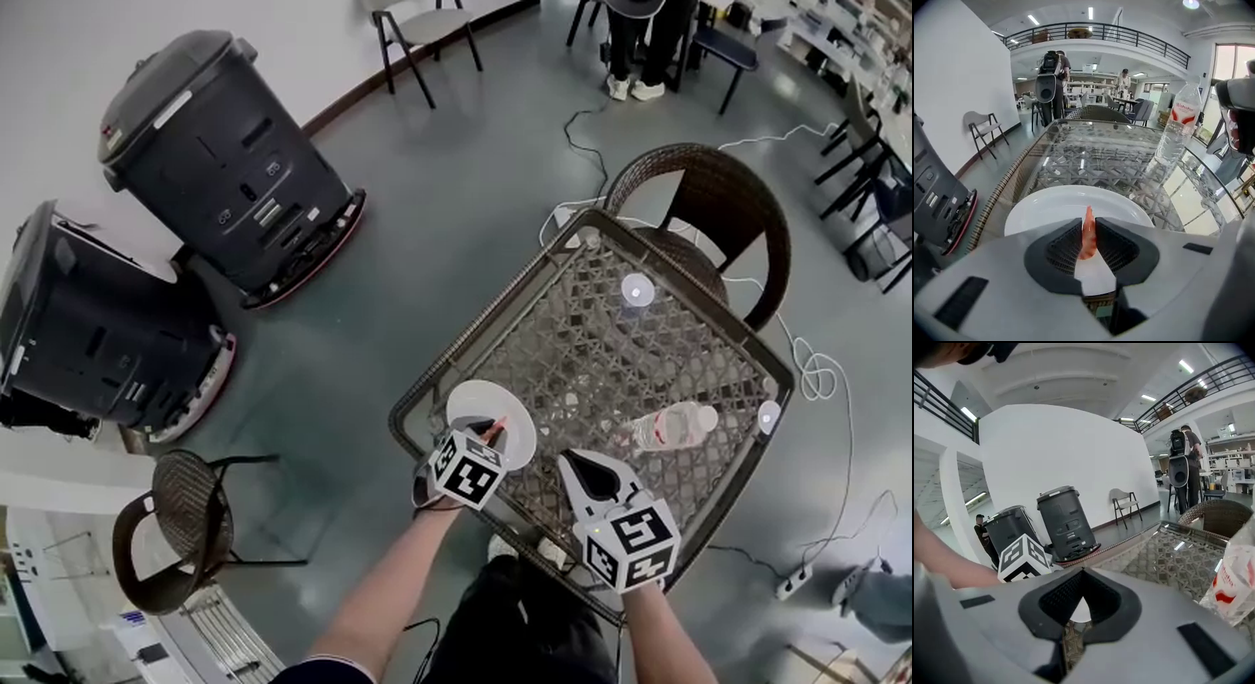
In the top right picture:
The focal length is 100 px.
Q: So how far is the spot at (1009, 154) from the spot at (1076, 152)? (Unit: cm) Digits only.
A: 157.9
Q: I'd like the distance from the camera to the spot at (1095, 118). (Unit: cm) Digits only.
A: 78.1
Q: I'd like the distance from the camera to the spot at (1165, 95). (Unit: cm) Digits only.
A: 345.3
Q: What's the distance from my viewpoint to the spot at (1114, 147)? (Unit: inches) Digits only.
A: 11.9
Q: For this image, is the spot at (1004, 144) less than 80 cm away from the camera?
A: no
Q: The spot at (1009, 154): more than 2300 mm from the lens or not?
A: no
